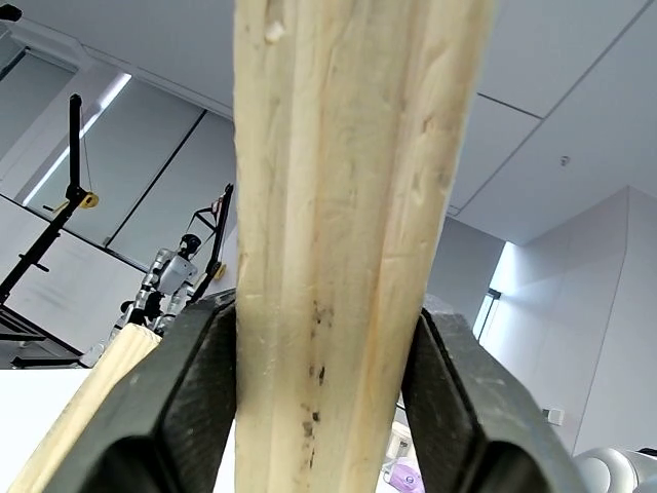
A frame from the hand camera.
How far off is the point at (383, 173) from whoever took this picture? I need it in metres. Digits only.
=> 0.062
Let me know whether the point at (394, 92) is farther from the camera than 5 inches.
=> no
